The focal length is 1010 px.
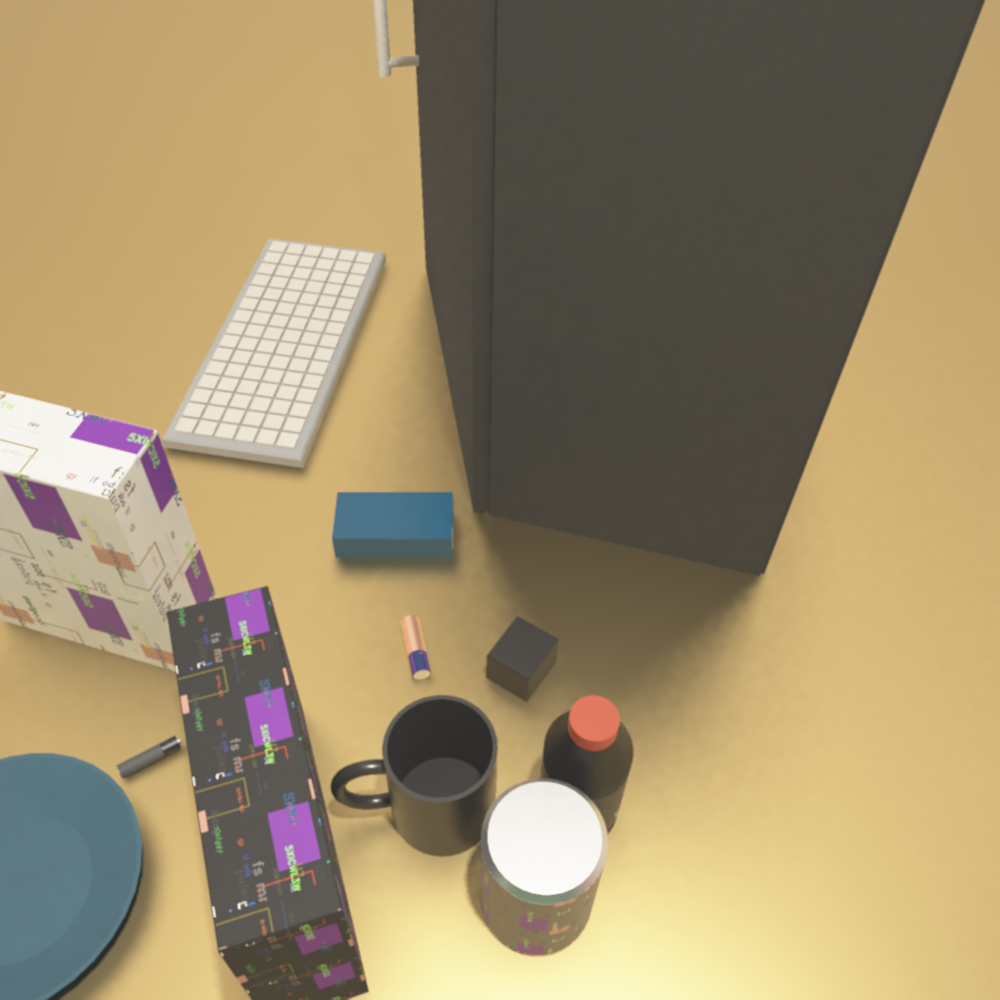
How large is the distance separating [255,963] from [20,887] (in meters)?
0.236

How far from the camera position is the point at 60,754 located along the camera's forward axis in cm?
70.0

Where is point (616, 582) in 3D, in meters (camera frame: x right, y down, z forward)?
(0.096, 0.068, 0.829)

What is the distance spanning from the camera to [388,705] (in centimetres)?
75.5

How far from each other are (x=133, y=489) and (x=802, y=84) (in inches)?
17.75

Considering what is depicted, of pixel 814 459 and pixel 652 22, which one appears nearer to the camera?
pixel 652 22

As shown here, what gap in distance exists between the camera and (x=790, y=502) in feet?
2.507

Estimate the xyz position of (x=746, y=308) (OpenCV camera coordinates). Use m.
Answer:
(0.156, -0.121, 0.638)

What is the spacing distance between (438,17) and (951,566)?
0.592 meters

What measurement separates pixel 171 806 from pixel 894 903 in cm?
49.5

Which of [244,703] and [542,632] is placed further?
[542,632]

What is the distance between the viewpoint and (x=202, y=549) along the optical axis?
33.19 inches

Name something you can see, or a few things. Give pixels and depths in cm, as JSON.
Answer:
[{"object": "block", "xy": [521, 658], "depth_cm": 74.3}]

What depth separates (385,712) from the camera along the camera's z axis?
29.59 inches

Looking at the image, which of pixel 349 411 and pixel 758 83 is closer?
pixel 758 83

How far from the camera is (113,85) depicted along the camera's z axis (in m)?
1.309

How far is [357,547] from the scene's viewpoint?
2.723ft

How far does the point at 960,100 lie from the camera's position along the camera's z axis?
1323mm
